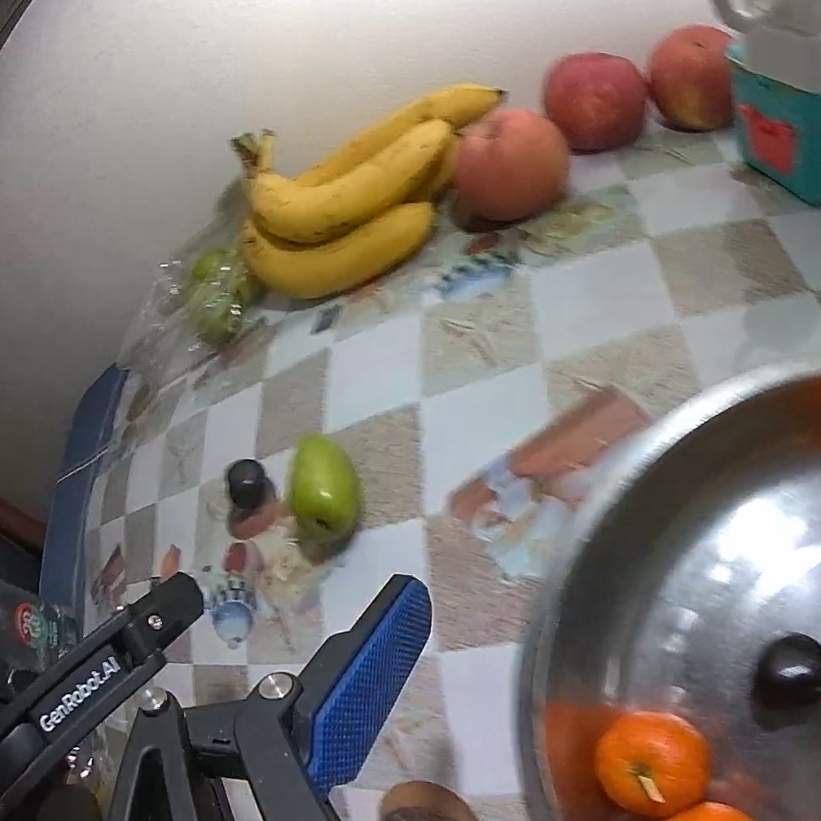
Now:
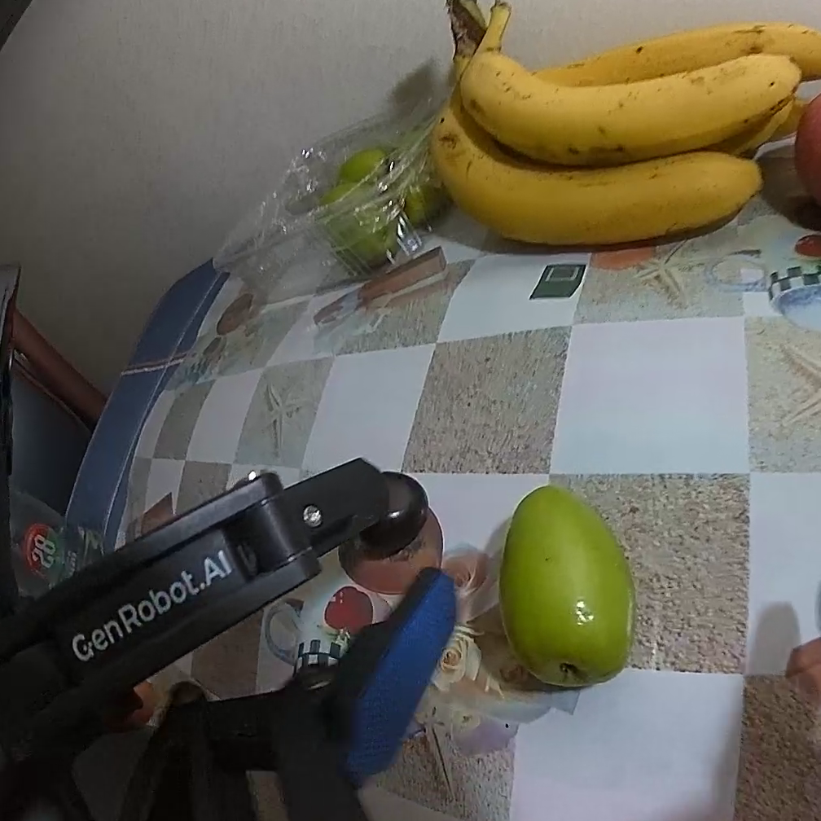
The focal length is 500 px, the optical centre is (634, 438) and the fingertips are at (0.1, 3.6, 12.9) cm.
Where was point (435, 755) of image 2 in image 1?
[285, 626]
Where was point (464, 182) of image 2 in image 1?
[265, 269]
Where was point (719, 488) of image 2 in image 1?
[403, 413]
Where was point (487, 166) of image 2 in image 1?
[276, 254]
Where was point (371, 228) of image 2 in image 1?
[216, 315]
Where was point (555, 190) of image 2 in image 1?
[315, 260]
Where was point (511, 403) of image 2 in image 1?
[304, 401]
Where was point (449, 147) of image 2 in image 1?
[252, 247]
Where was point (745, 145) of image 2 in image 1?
[430, 189]
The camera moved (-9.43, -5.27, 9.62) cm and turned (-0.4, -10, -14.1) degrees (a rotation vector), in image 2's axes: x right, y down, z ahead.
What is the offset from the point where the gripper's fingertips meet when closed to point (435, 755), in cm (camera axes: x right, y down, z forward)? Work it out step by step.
Same point in image 1: (285, 626)
Lens distortion: too large to triangulate
Depth ≈ 13.1 cm
Right of the camera ≈ -6.6 cm
Down from the camera ≈ 10.5 cm
From the fingertips = (right, down, depth) − fingertips = (-6.6, 10.5, 13.1) − (0.1, 3.6, 12.9) = (-6.7, 6.9, 0.2) cm
Would closing now pinch that exact spot? no
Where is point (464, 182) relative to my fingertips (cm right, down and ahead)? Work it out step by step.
Same point in image 1: (265, 269)
Lens distortion: too large to triangulate
Depth ≈ 21.3 cm
Right of the camera ≈ -8.4 cm
Down from the camera ≈ -12.6 cm
From the fingertips = (right, down, depth) − fingertips = (-8.4, -12.6, 21.3) − (0.1, 3.6, 12.9) = (-8.5, -16.2, 8.4) cm
Would closing now pinch that exact spot? no
